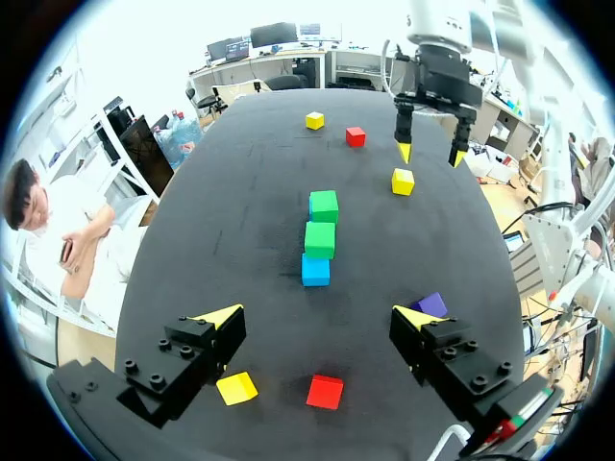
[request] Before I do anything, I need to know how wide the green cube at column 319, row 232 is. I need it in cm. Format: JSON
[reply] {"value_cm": 3.0}
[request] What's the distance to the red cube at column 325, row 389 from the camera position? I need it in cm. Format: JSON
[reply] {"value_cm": 15.2}
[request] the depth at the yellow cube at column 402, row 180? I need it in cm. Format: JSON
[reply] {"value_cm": 28.8}
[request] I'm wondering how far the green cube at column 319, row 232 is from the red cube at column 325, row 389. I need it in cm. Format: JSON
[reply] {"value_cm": 16.0}
